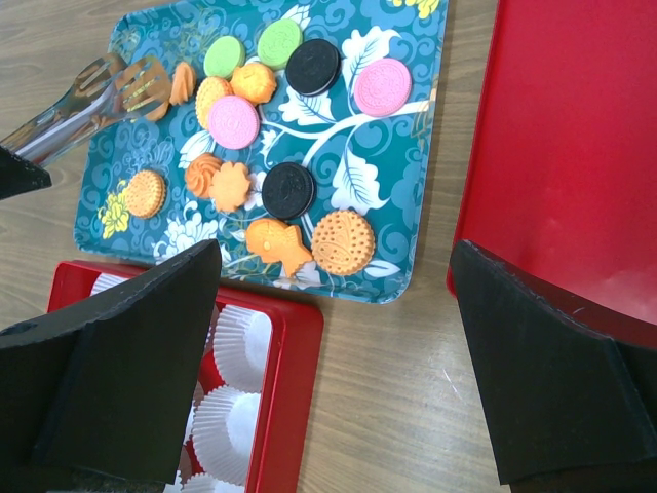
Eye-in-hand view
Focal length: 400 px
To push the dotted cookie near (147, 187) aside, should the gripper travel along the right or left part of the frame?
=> Left.
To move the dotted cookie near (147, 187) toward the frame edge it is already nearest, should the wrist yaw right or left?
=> Right.
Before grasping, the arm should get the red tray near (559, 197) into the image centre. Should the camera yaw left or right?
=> Right.
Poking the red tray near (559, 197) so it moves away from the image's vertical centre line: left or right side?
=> Left.
